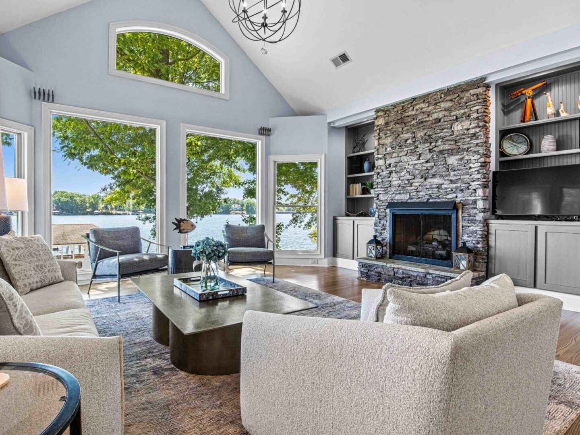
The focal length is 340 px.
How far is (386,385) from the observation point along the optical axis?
3.38 feet

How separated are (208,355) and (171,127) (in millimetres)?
3934

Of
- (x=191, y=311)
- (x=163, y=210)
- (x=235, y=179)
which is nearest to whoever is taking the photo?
(x=191, y=311)

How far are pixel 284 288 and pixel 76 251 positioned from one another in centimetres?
285

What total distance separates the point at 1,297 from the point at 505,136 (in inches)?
201

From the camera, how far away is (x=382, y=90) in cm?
531

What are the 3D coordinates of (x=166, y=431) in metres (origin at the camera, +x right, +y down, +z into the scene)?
(-0.57, 0.99, 1.55)

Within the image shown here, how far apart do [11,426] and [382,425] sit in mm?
947

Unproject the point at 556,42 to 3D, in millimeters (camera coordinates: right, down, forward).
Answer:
(2743, -1813, 3629)

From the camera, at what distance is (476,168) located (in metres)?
4.25

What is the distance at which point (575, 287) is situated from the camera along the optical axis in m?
3.64

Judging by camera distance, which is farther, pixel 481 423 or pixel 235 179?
pixel 235 179

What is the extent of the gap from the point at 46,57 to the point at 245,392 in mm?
4656

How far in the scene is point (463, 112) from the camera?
14.5 ft

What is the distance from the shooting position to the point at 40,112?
159 inches

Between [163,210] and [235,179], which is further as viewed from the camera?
[235,179]

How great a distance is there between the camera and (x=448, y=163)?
14.9 ft

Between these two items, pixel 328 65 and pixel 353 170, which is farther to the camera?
pixel 353 170

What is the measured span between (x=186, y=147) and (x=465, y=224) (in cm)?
411

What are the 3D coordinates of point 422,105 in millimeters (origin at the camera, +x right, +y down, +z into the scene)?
(1855, -1573, 4870)

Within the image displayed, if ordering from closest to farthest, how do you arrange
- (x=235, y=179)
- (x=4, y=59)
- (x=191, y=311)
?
(x=191, y=311) → (x=4, y=59) → (x=235, y=179)

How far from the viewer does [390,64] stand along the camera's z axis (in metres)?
4.85

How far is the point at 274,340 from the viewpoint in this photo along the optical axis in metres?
1.34
